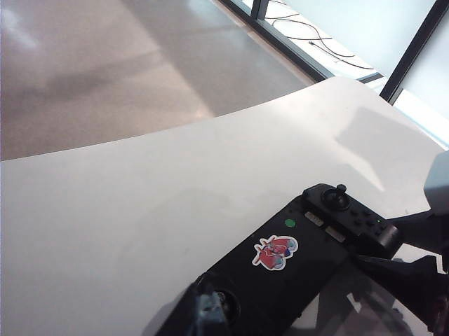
On which side, left or right, of the fingers is the red sticker? Answer in JSON.
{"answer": "right"}
How far must I push the gripper forward so the fingertips line up with the red sticker? (Unit: cm) Answer in JSON.
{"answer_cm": 16.2}
